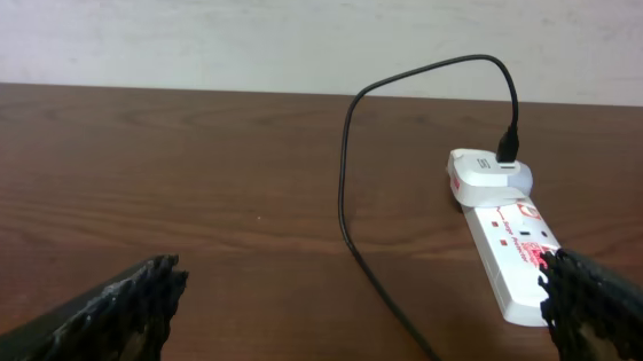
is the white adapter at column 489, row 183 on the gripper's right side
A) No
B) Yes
B
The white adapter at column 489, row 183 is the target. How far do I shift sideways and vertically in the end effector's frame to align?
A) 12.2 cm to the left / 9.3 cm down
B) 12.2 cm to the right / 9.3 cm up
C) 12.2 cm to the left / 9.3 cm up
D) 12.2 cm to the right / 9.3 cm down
D
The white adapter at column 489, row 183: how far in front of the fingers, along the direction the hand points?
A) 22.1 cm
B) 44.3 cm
A
